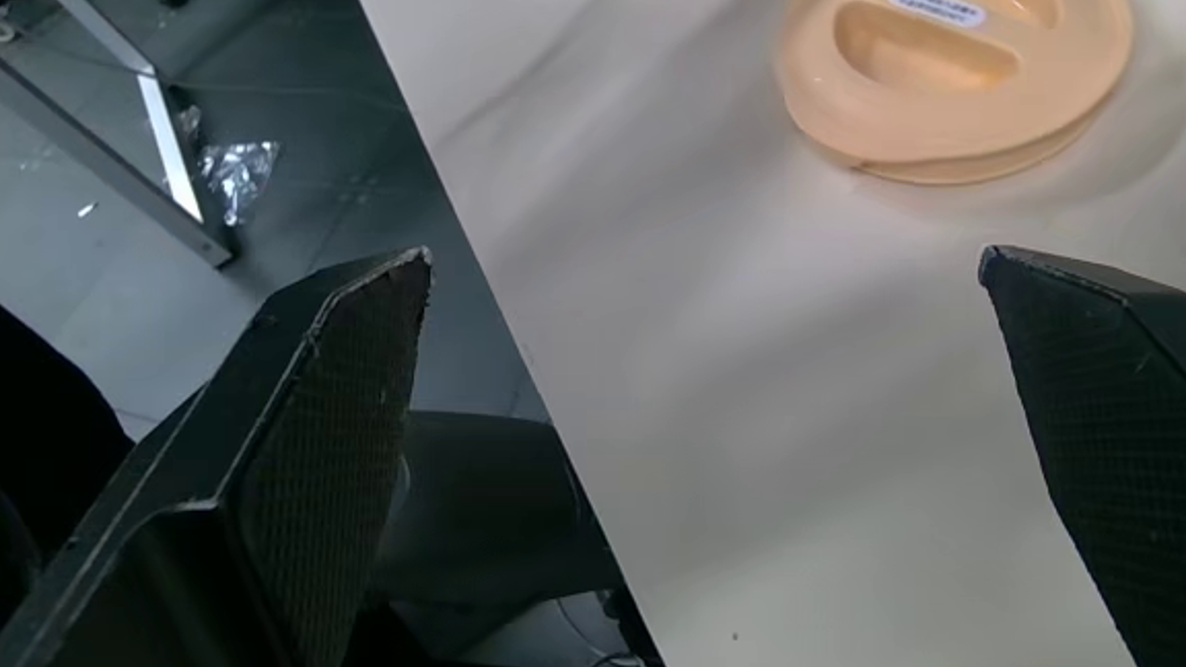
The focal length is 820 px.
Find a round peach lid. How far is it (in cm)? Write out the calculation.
Location: (952, 52)
Edge pixels: (780, 82), (1132, 24)
Apparent size = √((1132 - 780)² + (82 - 24)²) = 357 px
True size ≈ 12.6 cm
Depth = focal length × true size / apparent size = 820 × 12.6 / 357 = 28.9 cm
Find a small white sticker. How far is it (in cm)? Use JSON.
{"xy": [952, 11], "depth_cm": 30.0}
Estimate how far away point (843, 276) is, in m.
0.278
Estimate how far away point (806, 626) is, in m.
0.218
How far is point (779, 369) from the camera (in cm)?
26.4
